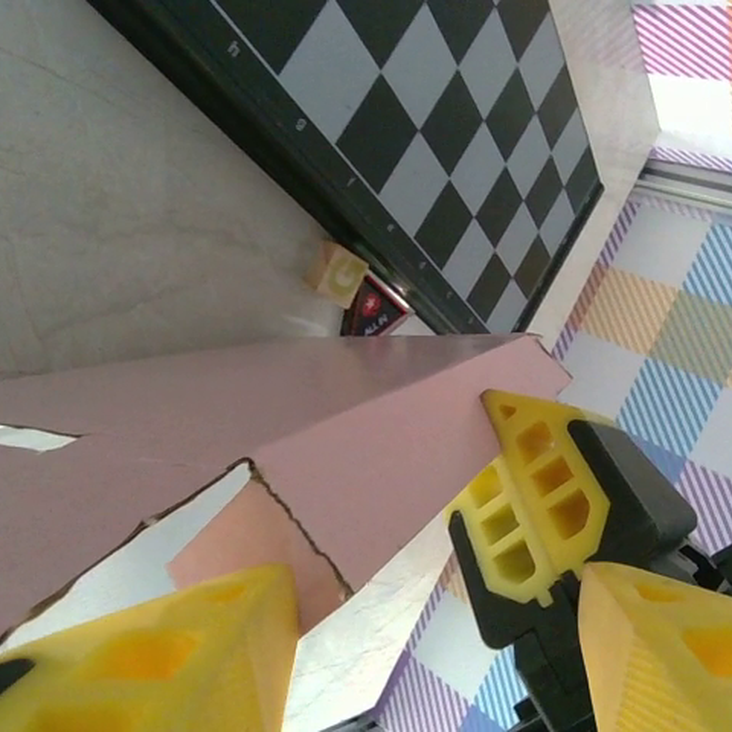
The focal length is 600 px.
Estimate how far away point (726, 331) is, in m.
0.658
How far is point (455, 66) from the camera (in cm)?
30.2
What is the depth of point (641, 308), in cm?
70.6
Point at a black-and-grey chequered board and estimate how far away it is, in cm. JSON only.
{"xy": [444, 98], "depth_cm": 30.5}
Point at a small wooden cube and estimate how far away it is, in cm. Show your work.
Position in the image: (336, 273)
Endpoints: (312, 262), (359, 285)
Span in pixels = √((359 − 312)² + (285 − 262)²) = 52 px
True span ≈ 3.0 cm
Distance from the camera = focal length × true span ÷ span in pixels = 600 × 3.0 ÷ 52 = 34.6 cm
